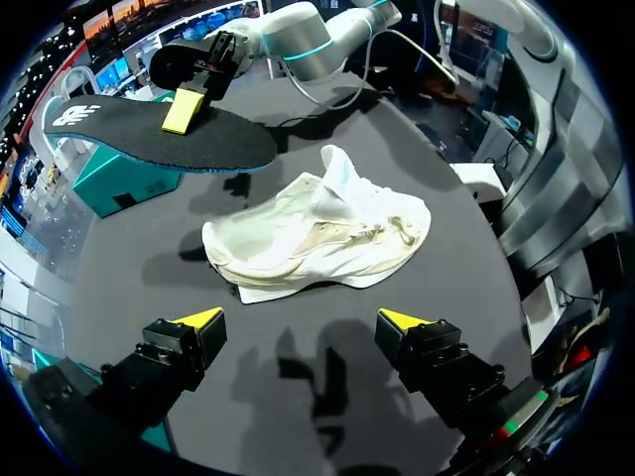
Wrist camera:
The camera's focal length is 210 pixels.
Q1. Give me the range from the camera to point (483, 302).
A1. The camera is 23.0 cm from point (483, 302).

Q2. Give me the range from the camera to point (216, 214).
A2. The camera is 33.8 cm from point (216, 214).

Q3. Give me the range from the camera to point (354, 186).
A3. The camera is 18.2 cm from point (354, 186).

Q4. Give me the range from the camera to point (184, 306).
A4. The camera is 25.7 cm from point (184, 306).

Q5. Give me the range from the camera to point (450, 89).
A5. The camera is 243.3 cm from point (450, 89).

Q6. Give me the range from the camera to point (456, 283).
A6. The camera is 25.3 cm from point (456, 283).

